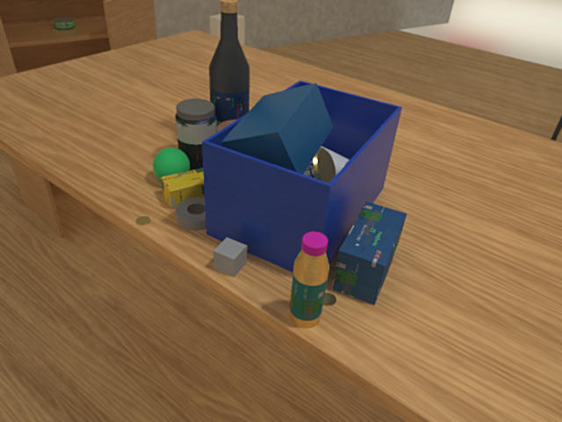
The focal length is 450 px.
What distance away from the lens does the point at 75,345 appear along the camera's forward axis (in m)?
1.519

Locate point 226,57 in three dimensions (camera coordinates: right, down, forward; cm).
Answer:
(-9.6, -27.3, 80.4)

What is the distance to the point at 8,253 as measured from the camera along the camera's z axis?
1851 mm

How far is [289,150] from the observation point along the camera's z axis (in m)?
0.615

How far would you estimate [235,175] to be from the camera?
0.638m

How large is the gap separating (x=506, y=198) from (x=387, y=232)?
0.372m

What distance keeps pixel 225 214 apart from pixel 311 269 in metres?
0.204

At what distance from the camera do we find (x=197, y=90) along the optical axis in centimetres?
121.5

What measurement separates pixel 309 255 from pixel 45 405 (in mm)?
1218

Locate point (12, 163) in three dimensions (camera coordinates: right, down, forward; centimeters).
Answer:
(-116.1, -20.7, 195.6)

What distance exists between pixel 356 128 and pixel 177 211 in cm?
35.7

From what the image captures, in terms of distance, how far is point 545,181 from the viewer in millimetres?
941

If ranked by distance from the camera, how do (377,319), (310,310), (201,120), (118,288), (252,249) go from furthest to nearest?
1. (118,288)
2. (201,120)
3. (252,249)
4. (377,319)
5. (310,310)

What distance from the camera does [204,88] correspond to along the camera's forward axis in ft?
4.043

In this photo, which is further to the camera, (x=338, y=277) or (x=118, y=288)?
(x=118, y=288)

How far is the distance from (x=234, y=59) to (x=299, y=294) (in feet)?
1.502

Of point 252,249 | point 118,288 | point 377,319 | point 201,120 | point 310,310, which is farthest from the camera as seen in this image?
point 118,288

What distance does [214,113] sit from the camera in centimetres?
85.0

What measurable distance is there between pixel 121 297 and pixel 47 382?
0.382 meters

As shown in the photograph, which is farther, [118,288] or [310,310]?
[118,288]

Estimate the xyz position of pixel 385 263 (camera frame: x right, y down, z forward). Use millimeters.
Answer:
(137, 69, 596)

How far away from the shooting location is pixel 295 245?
64.9cm

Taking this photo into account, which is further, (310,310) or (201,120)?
(201,120)
